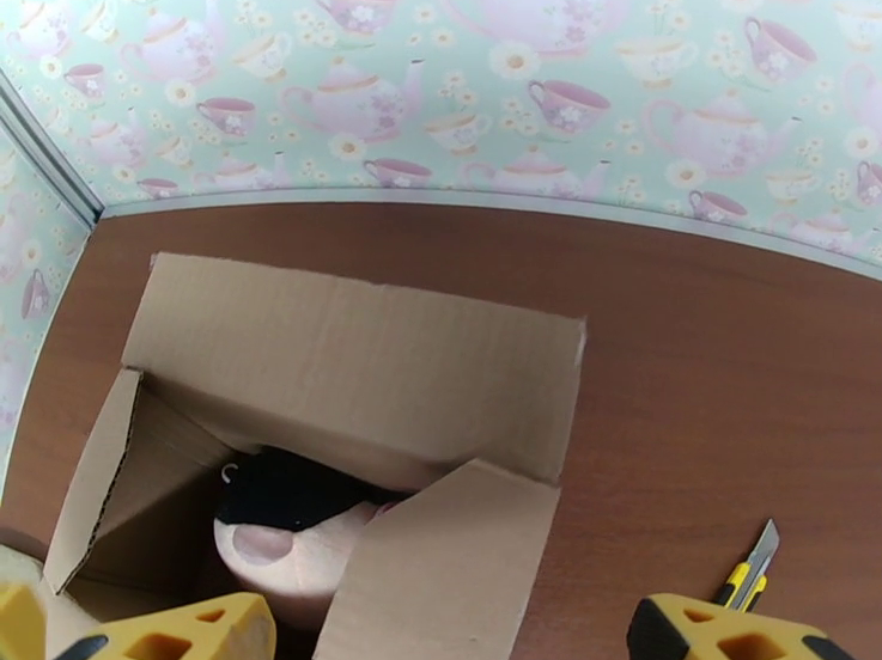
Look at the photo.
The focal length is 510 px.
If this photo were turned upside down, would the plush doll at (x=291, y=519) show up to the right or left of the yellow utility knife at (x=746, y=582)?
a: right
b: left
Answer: a
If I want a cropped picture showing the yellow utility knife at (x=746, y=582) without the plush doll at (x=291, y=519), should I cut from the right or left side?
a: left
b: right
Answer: a
